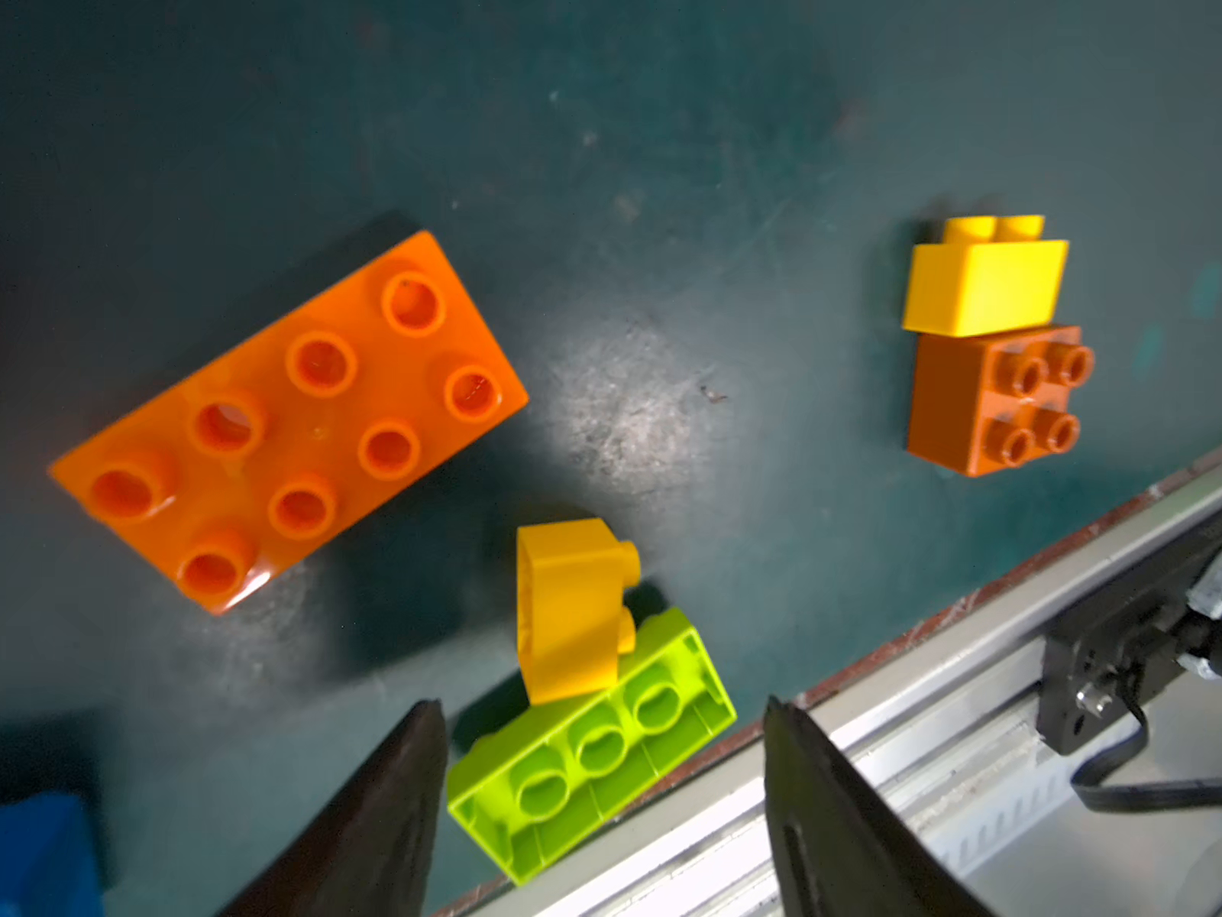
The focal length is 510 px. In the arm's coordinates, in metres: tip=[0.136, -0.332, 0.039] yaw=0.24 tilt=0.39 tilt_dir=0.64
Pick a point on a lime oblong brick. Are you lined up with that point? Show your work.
Lime oblong brick: at (592, 746)
Going straight down, the gripper lands at: (589, 689)
Error right in the picture ~ 0.002 m
Error up in the picture ~ -0.020 m
Picture right, in the arm's axes = (cos(yaw), sin(yaw)) = (cos(0.24), sin(0.24)) = (0.971, 0.238)
Picture up, in the arm's axes = (-sin(yaw), cos(yaw)) = (-0.238, 0.971)
Move = error right * picture right + error up * picture up = 0.002 * (0.971, 0.238) + (-0.020) * (-0.238, 0.971) = (0.007, -0.019) m
New position = tip + move = (0.136, -0.332) + (0.007, -0.019) = (0.143, -0.351) m
Distance to move = sqrt(0.007**2 + (-0.019)**2) = 0.02025 m
Lined up (within 0.02 m)? 0.02025 >= 0.02, so no
